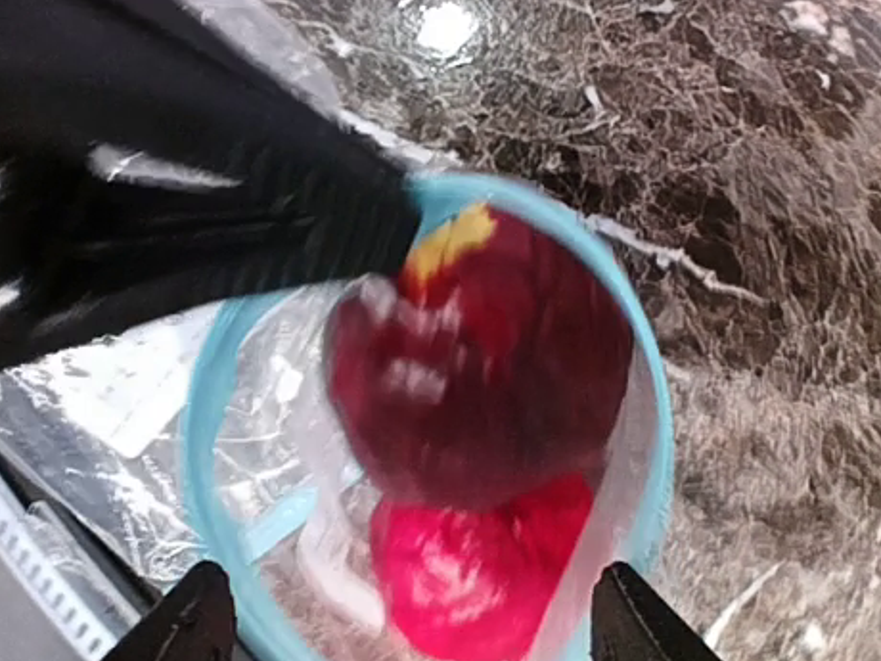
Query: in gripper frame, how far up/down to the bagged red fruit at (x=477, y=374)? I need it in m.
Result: The up/down offset of the bagged red fruit at (x=477, y=374) from the tool axis, in the tool frame, is 0.021 m up.
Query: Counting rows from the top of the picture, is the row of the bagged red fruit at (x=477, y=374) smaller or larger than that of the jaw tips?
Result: The row number is smaller for the bagged red fruit at (x=477, y=374).
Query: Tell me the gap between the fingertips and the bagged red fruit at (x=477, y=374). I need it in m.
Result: The fingertips are 0.040 m from the bagged red fruit at (x=477, y=374).
